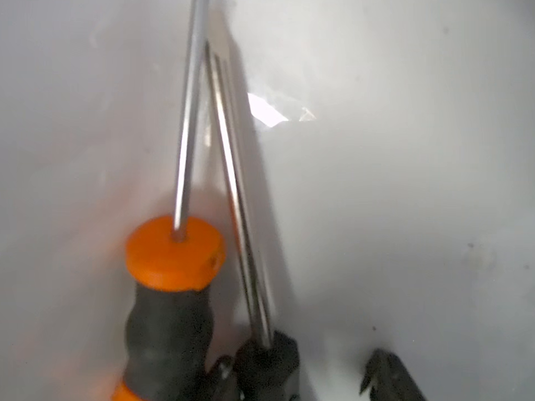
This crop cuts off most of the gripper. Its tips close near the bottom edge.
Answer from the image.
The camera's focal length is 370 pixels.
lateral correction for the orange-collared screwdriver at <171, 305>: left
